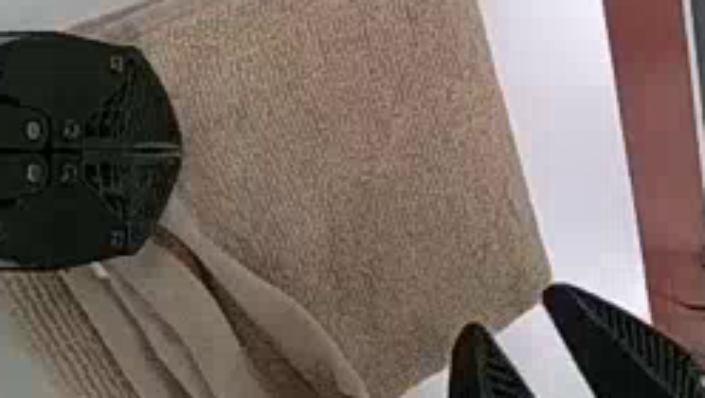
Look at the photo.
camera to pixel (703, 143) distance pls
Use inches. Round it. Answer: 122
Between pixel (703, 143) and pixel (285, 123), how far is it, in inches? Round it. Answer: 135
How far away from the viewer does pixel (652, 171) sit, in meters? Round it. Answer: 2.63
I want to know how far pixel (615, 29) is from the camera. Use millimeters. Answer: 2242
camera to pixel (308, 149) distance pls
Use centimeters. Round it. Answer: 23
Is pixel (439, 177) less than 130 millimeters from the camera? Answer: No.
